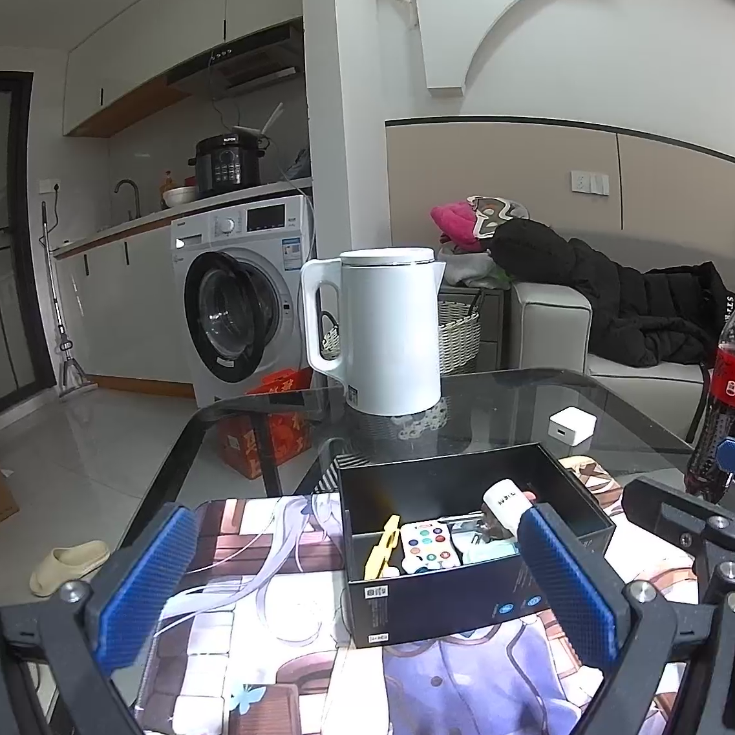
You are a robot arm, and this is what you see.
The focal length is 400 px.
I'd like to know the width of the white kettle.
18.7 centimetres
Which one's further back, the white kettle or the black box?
The white kettle
